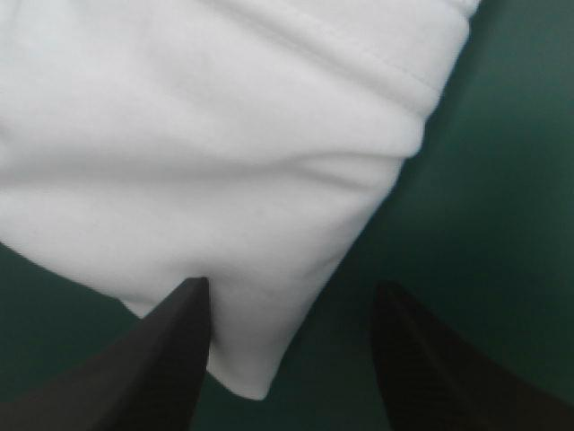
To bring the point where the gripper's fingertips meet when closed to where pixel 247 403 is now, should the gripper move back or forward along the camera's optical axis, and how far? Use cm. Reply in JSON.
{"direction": "forward", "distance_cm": 3.6}

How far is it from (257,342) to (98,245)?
0.174 feet

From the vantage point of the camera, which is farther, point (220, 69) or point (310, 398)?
point (310, 398)

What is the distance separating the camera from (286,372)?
0.486 feet

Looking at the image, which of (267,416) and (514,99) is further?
(267,416)

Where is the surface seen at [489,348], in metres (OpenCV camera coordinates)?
(0.055, 0.042, 0.121)

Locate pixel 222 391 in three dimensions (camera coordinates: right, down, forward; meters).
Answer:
(-0.023, 0.072, 0.163)

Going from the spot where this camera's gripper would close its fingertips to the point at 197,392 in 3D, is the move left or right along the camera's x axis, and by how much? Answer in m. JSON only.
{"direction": "left", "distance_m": 0.023}

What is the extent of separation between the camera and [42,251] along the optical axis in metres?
0.131

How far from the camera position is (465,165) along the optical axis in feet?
0.394

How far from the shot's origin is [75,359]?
189 millimetres

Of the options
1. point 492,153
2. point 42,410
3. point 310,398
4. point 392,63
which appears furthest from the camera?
point 310,398

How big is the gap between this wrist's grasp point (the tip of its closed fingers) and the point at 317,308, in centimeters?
2.3

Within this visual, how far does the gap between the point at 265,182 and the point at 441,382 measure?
57mm

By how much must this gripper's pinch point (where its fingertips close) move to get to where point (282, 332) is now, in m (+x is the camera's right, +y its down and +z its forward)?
(-0.002, 0.008, 0.005)

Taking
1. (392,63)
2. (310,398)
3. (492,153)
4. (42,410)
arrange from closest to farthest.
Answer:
(42,410), (392,63), (492,153), (310,398)

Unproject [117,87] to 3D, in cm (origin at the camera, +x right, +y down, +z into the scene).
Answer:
(-4.1, -2.6, 11.0)

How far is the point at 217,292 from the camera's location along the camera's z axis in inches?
4.82

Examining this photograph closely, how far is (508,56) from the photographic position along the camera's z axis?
0.112 meters

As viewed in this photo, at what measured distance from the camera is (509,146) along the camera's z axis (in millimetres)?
114

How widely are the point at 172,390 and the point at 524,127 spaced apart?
10.2cm

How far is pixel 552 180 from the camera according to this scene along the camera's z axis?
0.363ft

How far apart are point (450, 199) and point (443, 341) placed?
47mm

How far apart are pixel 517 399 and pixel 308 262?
0.055m

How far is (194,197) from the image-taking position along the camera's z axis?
115 millimetres

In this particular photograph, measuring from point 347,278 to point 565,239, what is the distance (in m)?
0.059
